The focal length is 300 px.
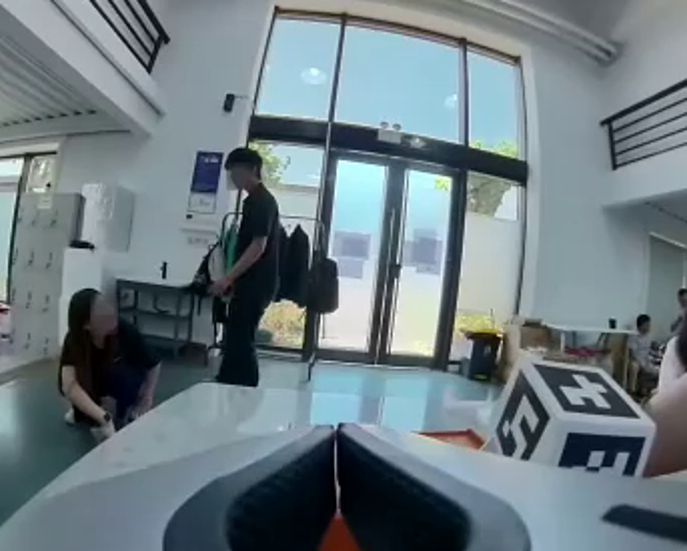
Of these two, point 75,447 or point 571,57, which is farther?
point 571,57

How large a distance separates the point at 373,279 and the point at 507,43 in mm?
3674

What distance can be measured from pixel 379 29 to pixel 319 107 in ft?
4.743

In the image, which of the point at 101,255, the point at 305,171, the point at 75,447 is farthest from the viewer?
the point at 305,171

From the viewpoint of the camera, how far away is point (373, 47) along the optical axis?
3.272 meters

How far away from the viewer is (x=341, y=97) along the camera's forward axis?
3.222 meters

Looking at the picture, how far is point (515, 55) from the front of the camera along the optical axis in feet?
11.113

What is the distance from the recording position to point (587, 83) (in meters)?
3.273

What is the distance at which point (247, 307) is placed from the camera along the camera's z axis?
1.825 metres

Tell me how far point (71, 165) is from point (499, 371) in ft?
17.674

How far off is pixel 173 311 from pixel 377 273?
6.959ft

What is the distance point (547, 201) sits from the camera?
3.194 meters

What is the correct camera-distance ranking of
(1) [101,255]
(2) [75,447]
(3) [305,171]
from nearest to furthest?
(2) [75,447] < (1) [101,255] < (3) [305,171]

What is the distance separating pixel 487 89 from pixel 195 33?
367.3cm

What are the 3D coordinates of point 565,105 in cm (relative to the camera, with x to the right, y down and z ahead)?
(296.4, -228.5, 323.2)

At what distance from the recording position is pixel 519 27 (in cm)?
316.3

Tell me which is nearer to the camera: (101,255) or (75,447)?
(75,447)

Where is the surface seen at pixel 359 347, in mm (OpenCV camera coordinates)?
(176, 787, 3236)

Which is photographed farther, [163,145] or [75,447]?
[163,145]

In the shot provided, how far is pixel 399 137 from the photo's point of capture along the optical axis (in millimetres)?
3222

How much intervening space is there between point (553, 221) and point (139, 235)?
4.650 meters

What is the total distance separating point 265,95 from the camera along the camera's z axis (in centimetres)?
314.6

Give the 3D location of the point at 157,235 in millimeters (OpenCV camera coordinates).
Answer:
(-1894, -419, 2778)
